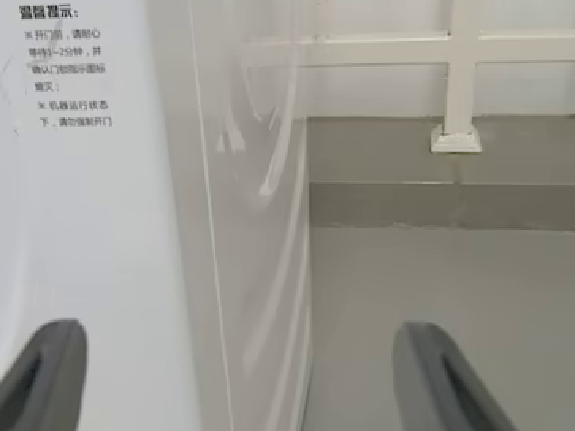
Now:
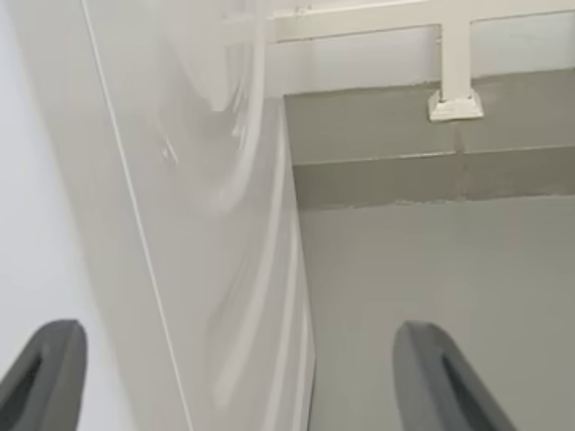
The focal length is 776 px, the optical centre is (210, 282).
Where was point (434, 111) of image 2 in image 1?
[436, 143]
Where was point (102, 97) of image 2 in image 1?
[196, 95]
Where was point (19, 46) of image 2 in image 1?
[153, 48]
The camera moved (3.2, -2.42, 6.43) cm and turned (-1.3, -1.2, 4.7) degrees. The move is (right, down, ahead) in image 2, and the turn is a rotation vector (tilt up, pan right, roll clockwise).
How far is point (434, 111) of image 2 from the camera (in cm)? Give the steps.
Same point in image 1: (436, 143)
Lens distortion: small
Corrected for the turn = (436, 143) rotated by (1.3, 1.2, -4.7) degrees = (442, 105)
Parallax in x = 442 − 434 = 8 px, too small to triangulate
Estimated depth ≈ 118.8 cm
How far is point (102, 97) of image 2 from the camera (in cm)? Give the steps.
Same point in image 1: (196, 95)
Lens distortion: small
Corrected for the turn = (196, 95) rotated by (1.3, 1.2, -4.7) degrees = (196, 77)
Parallax in x = 196 − 102 = 94 px
Pixels from centre = 196 − 210 = -14 px
Depth = (focal length × move right − pixels from centre × move ahead) / parallax = (776 × 3.2 − (-14) × 6.43) / 94 = (2483.2 − (-90.02)) / 94 = 2573.22 / 94 = 27.4 cm
